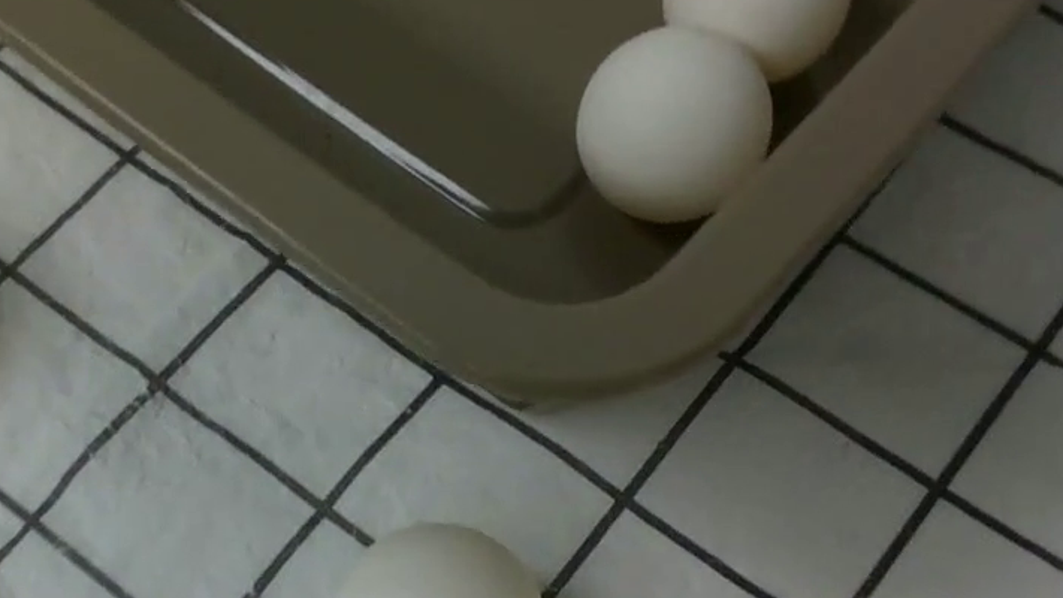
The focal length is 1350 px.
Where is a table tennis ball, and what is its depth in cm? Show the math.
Position in the image: (678, 103)
Edges: (601, 193), (743, 51)
Size in the image = sqrt((743 - 601)^2 + (193 - 51)^2) = 201 px
Actual size: about 3.9 cm
Depth = focal length * actual size / size in the image = 1350 * 3.9 / 201 = 26.2 cm
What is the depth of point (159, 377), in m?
0.30
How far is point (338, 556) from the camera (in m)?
0.28
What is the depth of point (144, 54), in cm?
22.3
